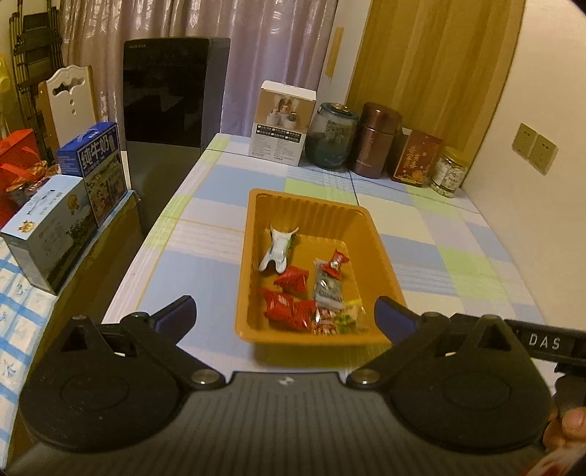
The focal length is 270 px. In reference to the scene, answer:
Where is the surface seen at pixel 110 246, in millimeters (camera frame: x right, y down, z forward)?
(-598, 50, 806)

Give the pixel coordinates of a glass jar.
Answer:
(332, 136)

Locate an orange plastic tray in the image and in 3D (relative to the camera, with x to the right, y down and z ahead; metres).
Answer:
(311, 207), at (0.046, -0.043, 0.463)

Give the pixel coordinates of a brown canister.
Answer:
(375,139)

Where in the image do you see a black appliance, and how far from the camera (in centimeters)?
[172, 95], 73.9 centimeters

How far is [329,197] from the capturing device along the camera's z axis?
60.5 cm

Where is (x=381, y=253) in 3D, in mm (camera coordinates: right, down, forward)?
(145, 32, 393)

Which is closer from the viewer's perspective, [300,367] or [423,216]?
[300,367]

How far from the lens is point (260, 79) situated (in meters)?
1.390

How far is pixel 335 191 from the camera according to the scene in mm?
628

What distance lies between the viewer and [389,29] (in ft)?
1.769

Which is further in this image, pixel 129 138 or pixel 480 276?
pixel 129 138

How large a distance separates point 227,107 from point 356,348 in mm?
1538

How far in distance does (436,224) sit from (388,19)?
558mm

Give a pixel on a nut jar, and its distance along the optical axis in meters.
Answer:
(449, 176), 0.705 meters

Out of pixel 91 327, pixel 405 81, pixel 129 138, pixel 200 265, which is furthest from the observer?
pixel 129 138

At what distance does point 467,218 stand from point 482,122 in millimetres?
339

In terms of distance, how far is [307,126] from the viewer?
61.5 centimetres

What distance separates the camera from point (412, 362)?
64mm

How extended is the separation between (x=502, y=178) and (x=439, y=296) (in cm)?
51.7

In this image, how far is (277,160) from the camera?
0.676m

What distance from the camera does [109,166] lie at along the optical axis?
0.737 m

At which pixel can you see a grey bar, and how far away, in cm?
(328,287), 37.3 cm
